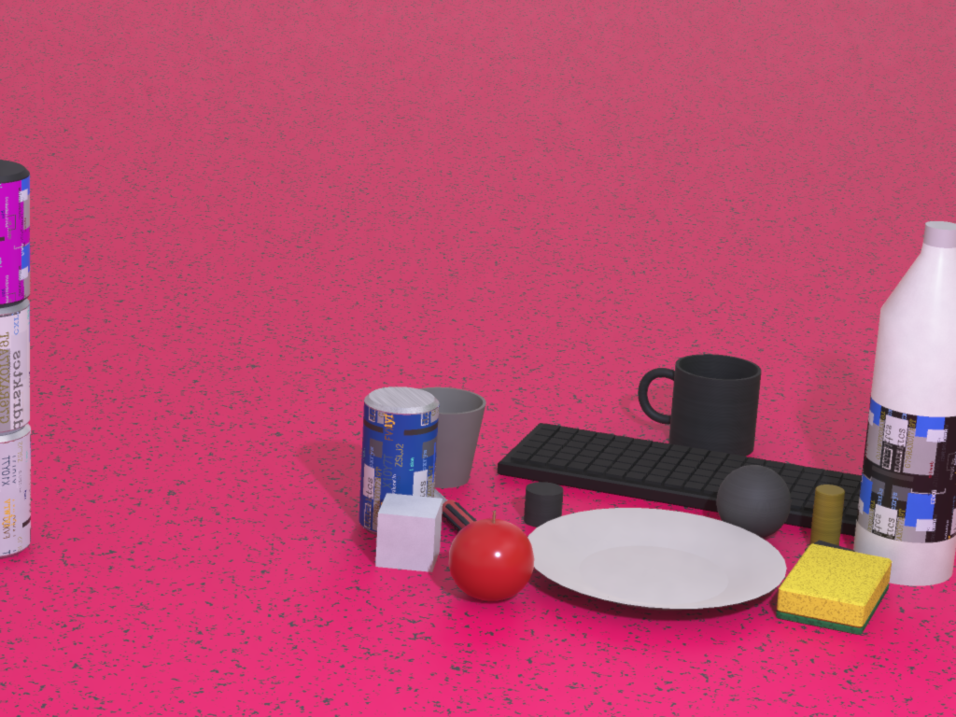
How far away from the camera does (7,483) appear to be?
75.47 inches

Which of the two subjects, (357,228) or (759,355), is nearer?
(759,355)

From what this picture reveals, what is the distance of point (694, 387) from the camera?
2266 mm

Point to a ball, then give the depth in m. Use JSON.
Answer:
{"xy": [754, 499], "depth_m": 2.043}

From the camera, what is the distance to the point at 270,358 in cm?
251.1

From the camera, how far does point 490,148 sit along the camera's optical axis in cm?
360.0

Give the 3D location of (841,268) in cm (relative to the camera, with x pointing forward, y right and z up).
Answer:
(301.9, 47.7, 11.8)

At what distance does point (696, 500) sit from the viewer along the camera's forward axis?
2140mm

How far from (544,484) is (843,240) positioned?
1.190 m

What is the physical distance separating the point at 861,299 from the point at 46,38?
198.8 centimetres

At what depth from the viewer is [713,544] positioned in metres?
2.033

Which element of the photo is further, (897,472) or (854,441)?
(854,441)

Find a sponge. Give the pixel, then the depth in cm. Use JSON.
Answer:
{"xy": [834, 589], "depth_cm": 190.5}

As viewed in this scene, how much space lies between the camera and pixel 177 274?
2.808m

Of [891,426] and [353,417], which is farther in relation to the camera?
[353,417]

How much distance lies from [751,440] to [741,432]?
21 millimetres

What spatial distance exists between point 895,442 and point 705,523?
19.4 centimetres

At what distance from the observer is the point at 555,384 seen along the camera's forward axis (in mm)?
2480

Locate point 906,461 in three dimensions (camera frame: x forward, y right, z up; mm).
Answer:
(1965, 366, -88)
